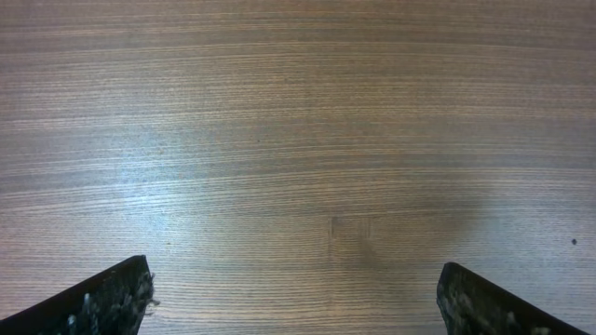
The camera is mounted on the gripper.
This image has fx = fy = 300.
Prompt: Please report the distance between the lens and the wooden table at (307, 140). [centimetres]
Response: 30.6 centimetres.

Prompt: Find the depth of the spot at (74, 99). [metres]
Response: 0.304 metres.

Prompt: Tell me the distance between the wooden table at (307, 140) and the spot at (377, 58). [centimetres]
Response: 11.7 centimetres.

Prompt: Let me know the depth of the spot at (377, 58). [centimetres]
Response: 32.0 centimetres.

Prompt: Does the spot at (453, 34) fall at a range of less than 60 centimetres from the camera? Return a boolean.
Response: True

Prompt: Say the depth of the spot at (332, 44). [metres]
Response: 0.321 metres.

